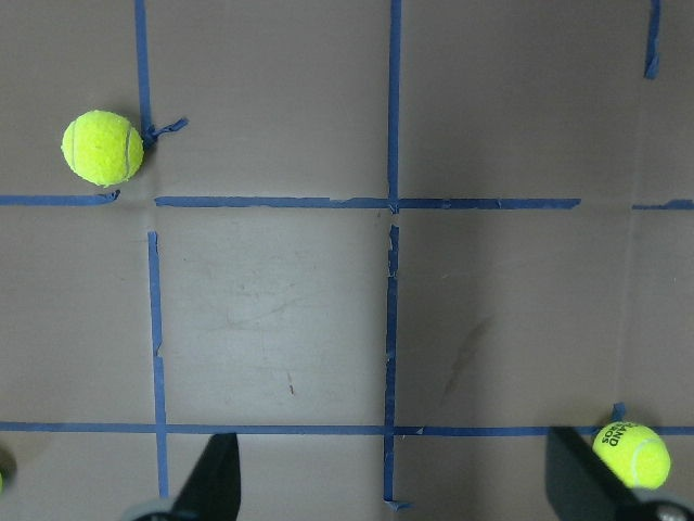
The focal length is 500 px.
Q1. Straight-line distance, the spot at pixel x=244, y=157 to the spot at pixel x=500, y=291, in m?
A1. Approximately 0.288 meters.

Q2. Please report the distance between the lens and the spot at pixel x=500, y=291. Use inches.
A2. Approximately 20.1 inches.

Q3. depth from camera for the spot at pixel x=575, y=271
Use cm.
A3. Approximately 50.7 centimeters.

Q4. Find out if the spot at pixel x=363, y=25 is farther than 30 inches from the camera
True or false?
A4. False.

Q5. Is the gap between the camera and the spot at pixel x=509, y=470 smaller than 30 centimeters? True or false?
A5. False.

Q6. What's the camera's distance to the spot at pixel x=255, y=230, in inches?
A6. Approximately 19.7 inches.

